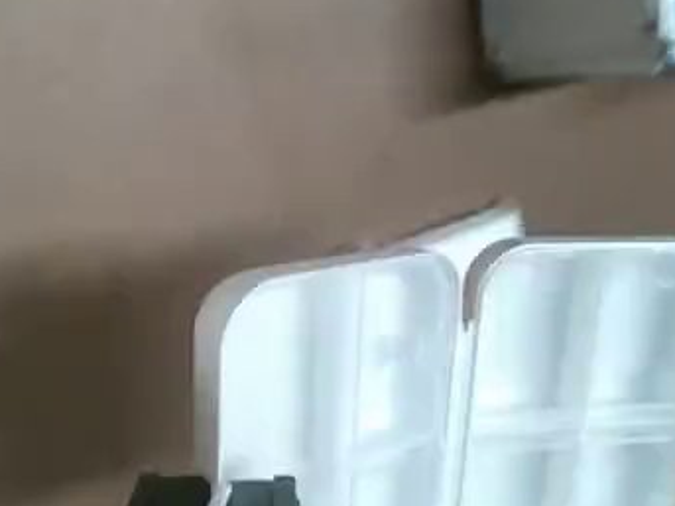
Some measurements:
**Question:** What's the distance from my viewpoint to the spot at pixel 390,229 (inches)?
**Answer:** Its depth is about 17.0 inches.

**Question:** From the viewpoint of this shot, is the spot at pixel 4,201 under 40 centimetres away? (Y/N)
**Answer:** Y.

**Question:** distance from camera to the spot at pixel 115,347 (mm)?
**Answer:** Somewhere near 356 millimetres.

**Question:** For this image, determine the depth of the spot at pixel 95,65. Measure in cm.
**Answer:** It's roughly 32.9 centimetres from the lens.

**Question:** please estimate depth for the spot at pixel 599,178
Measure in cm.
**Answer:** About 51.9 centimetres from the camera.

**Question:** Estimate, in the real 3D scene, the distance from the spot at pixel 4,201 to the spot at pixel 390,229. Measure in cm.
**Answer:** It's about 20.8 centimetres.

